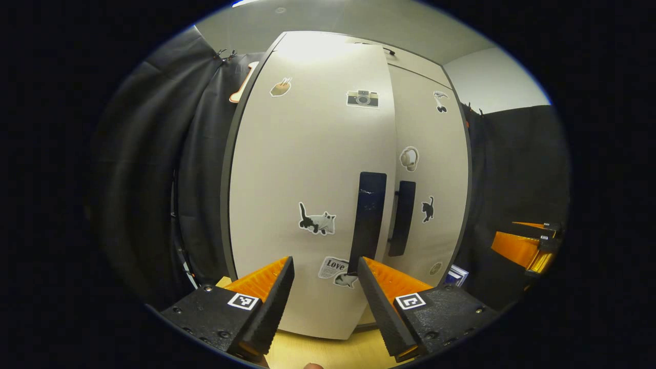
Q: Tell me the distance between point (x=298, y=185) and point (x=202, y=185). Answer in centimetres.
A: 58.0 cm
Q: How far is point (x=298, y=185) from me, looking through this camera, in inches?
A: 9.1 in
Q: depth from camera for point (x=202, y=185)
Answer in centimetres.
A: 54.6 cm
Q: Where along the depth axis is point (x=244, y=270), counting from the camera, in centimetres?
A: 23.1 cm
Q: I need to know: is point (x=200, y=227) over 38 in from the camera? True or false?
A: false
